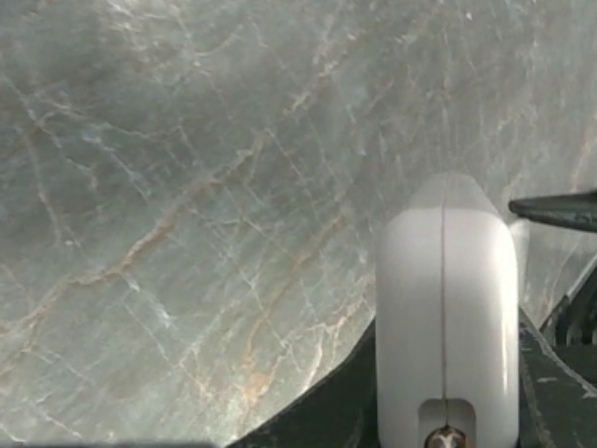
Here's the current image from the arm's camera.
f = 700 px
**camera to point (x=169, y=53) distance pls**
about 19.1 cm

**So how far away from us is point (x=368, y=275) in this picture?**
about 27.9 cm

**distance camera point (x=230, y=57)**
about 20.6 cm

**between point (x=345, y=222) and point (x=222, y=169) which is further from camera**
point (x=345, y=222)

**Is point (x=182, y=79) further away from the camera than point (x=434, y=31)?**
no

